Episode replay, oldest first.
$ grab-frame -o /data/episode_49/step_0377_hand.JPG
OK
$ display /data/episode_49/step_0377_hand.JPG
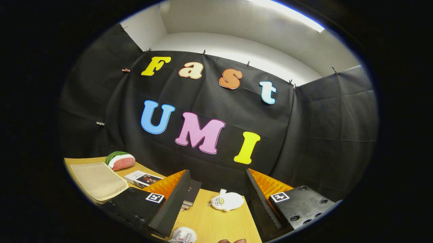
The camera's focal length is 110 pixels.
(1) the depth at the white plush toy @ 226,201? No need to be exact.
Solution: From where the picture was taken, the white plush toy @ 226,201 is about 470 mm away.
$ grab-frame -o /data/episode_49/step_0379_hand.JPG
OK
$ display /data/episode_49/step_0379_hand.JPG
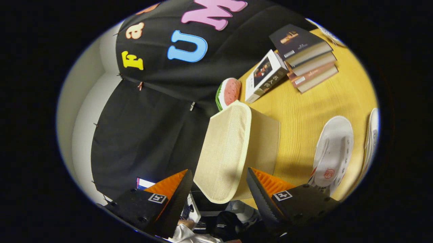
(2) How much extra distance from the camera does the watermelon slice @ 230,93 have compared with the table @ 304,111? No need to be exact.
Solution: The watermelon slice @ 230,93 sits deeper in the scene than the table @ 304,111, by 368 mm.
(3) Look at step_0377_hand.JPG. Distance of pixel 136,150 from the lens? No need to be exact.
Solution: Pixel 136,150 has a depth from the camera of 801 mm.
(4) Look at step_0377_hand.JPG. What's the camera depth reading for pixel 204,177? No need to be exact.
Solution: The image puts pixel 204,177 at a depth of 839 mm.
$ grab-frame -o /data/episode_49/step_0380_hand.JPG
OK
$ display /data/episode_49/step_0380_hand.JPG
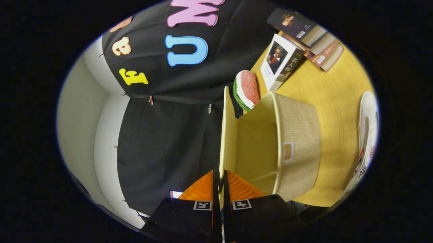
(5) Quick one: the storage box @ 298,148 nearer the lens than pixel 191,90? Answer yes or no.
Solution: Yes
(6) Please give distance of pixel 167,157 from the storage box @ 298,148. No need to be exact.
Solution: Pixel 167,157 and the storage box @ 298,148 are 1162 mm apart.
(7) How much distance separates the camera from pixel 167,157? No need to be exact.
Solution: The range from the camera to pixel 167,157 is 1032 mm.
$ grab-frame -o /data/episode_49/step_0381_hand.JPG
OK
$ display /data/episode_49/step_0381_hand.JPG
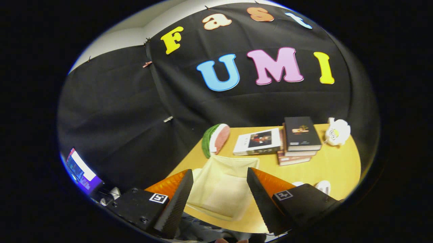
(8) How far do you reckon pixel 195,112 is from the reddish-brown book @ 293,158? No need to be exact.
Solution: Measured in 3D, the distance from pixel 195,112 to the reddish-brown book @ 293,158 is 931 mm.
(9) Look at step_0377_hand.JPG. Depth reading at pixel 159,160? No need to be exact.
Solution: By my estimate, pixel 159,160 is 817 mm from the camera.
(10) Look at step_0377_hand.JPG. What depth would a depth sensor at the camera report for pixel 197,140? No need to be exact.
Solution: Along the camera's viewing axis, pixel 197,140 is 855 mm out.
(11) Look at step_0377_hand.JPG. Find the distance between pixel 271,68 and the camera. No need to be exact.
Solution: The image puts pixel 271,68 at a depth of 1011 mm.
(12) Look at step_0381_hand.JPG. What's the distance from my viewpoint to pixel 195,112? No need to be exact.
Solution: Pixel 195,112 lies at roughly 1062 mm from the camera.
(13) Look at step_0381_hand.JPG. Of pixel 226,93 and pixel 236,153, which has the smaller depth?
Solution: Of pixel 226,93 and pixel 236,153, the one in front from the camera's view is pixel 236,153.
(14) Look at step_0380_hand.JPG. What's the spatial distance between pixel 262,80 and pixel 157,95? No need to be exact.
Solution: The distance from pixel 262,80 to pixel 157,95 is 1136 mm.
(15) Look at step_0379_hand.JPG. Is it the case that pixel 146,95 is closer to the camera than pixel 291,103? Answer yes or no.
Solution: No
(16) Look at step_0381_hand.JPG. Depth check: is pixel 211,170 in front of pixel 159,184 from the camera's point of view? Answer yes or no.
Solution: No
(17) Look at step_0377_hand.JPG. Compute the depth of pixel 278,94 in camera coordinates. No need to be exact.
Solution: The distance between the camera and pixel 278,94 comes out to 934 mm.
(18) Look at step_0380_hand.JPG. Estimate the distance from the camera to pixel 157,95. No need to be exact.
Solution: Along the camera's viewing axis, pixel 157,95 is 1119 mm out.
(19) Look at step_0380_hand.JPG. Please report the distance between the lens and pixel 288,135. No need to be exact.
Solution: Looking through the camera, pixel 288,135 is about 154 mm away.
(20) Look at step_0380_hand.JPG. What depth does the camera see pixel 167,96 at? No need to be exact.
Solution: Relative to the camera, pixel 167,96 sits at a depth of 1140 mm.
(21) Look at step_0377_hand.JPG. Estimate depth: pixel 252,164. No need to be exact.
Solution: Measured from the camera, pixel 252,164 is 885 mm away.
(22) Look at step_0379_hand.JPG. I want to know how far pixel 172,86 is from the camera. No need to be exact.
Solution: The range from the camera to pixel 172,86 is 1063 mm.
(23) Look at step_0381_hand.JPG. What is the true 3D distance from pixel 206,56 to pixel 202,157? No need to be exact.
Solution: Straight-line distance, pixel 206,56 to pixel 202,157: 866 mm.
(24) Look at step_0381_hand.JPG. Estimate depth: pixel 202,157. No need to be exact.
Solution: Seen from the camera, pixel 202,157 lies at a depth of 737 mm.
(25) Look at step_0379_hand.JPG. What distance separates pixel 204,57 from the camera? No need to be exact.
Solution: Pixel 204,57 has a depth from the camera of 659 mm.
